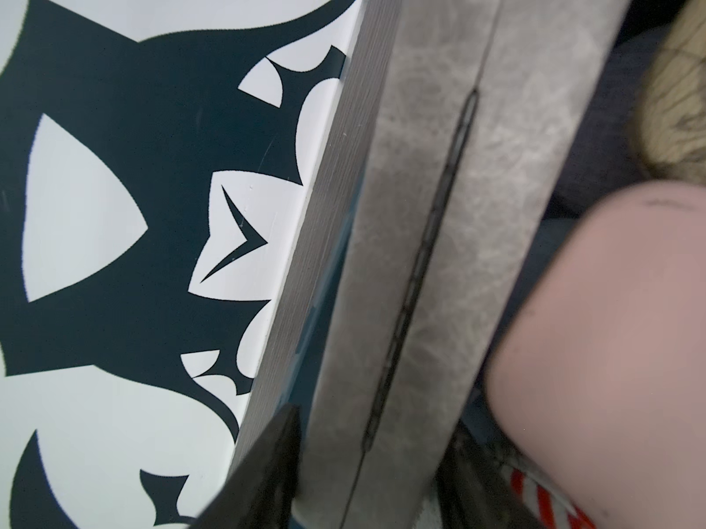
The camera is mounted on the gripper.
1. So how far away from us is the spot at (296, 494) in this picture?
89 mm
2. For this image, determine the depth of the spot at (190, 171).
230 mm
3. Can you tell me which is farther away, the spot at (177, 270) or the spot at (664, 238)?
the spot at (177, 270)
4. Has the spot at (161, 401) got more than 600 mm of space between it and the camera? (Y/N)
N
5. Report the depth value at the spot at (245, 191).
263 mm
